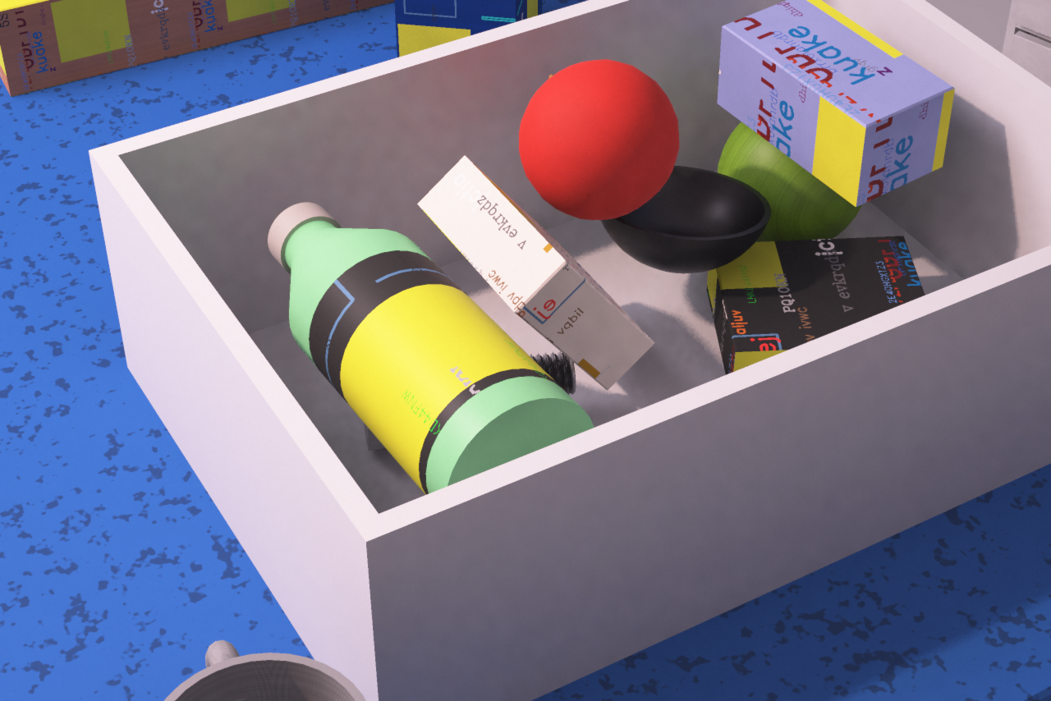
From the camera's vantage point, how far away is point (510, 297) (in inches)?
30.17

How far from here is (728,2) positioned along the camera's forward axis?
92.6 centimetres

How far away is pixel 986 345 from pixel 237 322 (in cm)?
29.0

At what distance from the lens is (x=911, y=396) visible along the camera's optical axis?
743mm

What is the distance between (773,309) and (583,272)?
0.097 meters

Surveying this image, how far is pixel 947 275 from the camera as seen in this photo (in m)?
0.923

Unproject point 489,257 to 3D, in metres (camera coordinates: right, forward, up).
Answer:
(-0.015, 0.782, 0.038)

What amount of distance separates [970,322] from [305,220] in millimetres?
276

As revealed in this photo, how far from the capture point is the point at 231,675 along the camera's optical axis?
0.607 meters

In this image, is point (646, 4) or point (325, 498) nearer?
point (325, 498)

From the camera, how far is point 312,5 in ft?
3.610

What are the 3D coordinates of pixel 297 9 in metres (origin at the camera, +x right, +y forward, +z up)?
(-0.131, 1.097, 0.195)

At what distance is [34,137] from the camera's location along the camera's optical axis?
101.9 centimetres

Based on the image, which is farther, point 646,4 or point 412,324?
point 646,4

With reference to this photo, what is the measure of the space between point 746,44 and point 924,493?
0.726 ft

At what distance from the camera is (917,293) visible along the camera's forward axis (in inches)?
34.12

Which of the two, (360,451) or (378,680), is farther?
(360,451)
